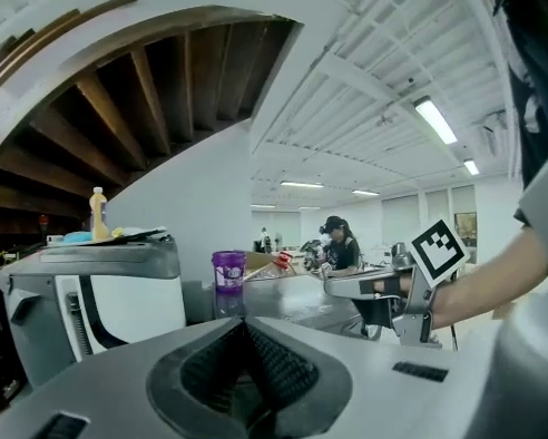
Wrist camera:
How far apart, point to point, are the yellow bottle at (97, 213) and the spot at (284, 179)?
~436.5 cm
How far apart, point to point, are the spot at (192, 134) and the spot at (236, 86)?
~61.0 cm
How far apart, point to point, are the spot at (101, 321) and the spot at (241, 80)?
~176.3 cm
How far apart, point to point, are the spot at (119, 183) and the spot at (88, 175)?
~30.8 cm
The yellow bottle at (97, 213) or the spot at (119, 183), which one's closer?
the yellow bottle at (97, 213)
